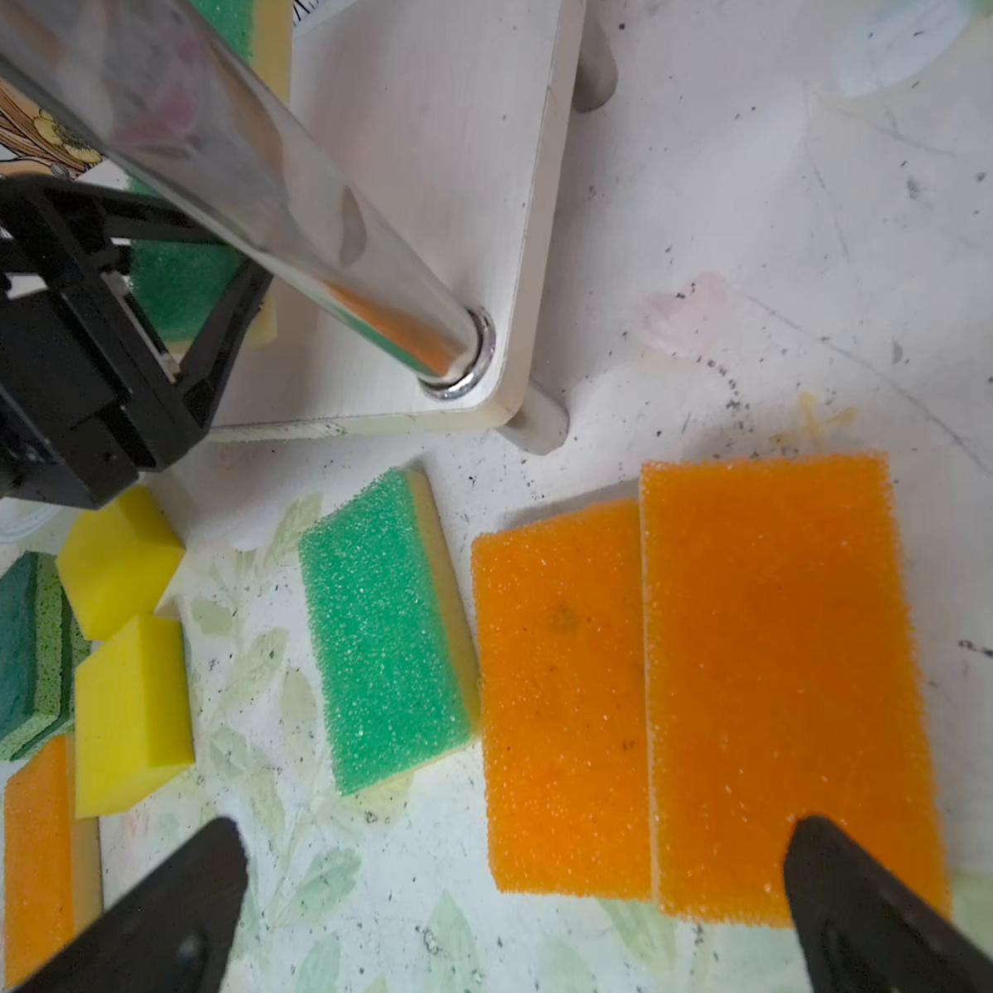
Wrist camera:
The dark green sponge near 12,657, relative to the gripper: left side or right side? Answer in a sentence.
From the hand's current position, the dark green sponge near 12,657 is to the left.
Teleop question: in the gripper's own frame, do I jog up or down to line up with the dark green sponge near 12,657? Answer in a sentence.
In the gripper's frame, pointing straight at the dark green sponge near 12,657 requires the gripper to move down.
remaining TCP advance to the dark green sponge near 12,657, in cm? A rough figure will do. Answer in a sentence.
Measured along the approach axis, the fingertips are short of the dark green sponge near 12,657 by 23 centimeters.
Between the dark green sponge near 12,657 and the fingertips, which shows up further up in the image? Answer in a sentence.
In the image, the dark green sponge near 12,657 appears further up.
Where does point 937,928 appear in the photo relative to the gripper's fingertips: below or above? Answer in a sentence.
In the photo, point 937,928 is below the gripper's fingertips.
